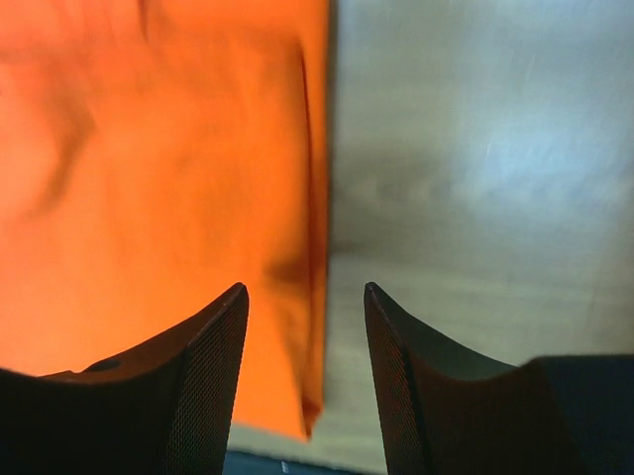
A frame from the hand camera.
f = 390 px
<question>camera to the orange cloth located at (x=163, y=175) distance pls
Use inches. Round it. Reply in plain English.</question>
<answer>The range from the camera to the orange cloth located at (x=163, y=175) is 7 inches.</answer>
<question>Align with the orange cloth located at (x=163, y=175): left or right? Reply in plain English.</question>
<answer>Aligning the TCP with the orange cloth located at (x=163, y=175) requires a shift to the left.</answer>
